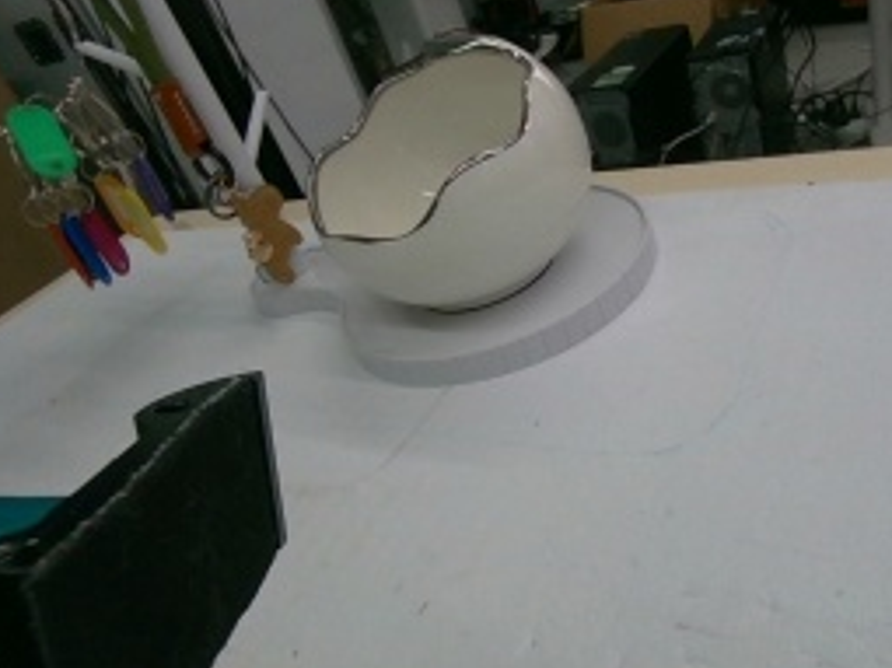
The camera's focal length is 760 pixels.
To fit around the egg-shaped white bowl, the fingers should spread 12.3 cm.
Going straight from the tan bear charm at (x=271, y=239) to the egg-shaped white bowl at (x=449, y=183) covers 17.7 cm.
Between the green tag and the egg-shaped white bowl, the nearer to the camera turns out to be the egg-shaped white bowl.
